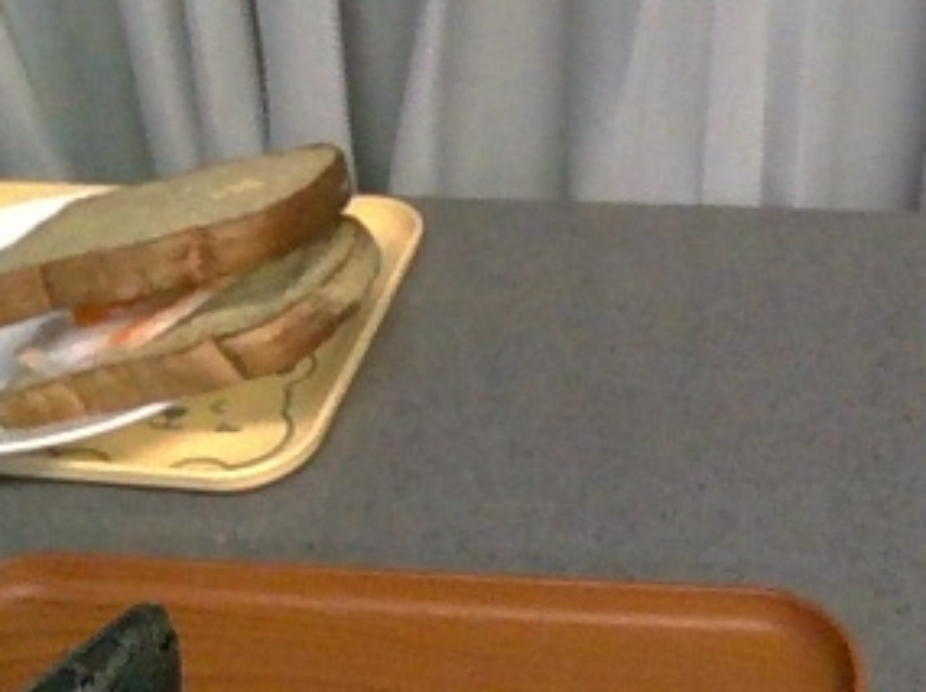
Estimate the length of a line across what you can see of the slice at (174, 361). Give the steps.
Actual size: about 14.1 cm
Endpoints: (38, 427), (377, 263)
Apparent size = sqrt((377 - 38)^2 + (427 - 263)^2) = 377 px
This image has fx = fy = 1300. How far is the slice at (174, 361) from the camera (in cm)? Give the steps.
Depth = focal length * actual size / apparent size = 1300 * 14.1 / 377 = 48.6 cm
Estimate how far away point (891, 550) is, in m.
0.462
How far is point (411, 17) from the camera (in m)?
0.648
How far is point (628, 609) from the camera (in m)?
0.431
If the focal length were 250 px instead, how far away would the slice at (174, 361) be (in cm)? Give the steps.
Depth = focal length * actual size / apparent size = 250 * 14.1 / 377 = 9.4 cm
